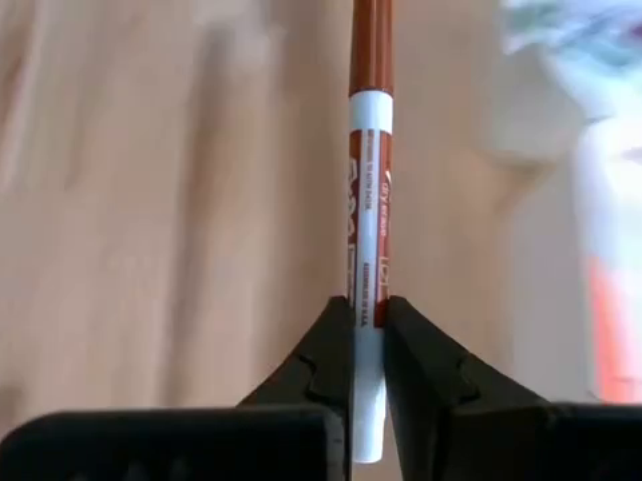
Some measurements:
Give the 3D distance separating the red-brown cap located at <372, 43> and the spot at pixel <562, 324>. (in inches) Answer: Just about 7.6 in.
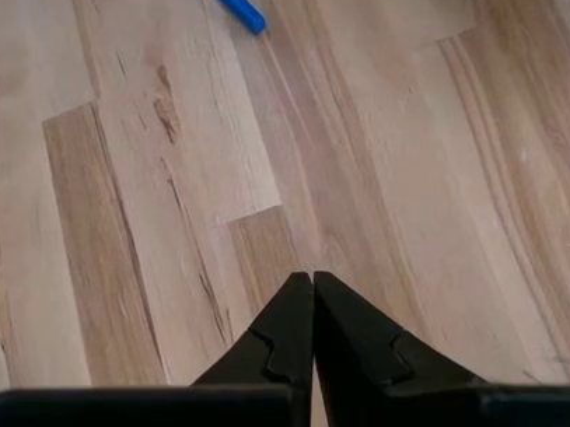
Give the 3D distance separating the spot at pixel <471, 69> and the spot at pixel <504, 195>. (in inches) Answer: Just about 2.7 in.
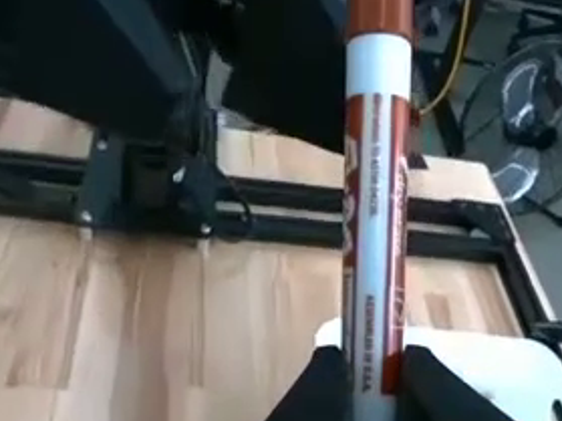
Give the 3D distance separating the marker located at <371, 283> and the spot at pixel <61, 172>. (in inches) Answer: Just about 22.5 in.
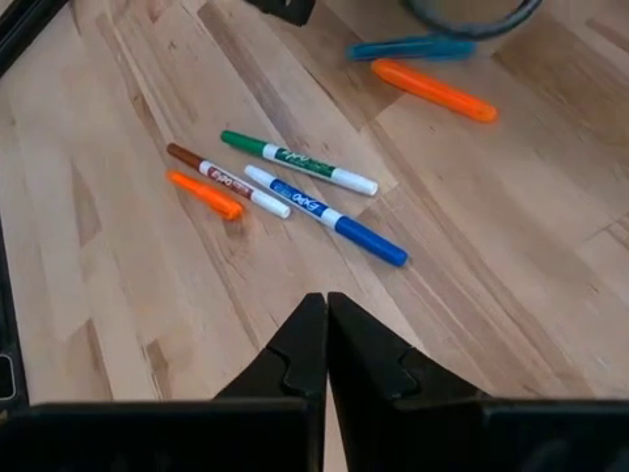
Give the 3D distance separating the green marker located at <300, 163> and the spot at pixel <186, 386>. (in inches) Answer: Just about 6.8 in.
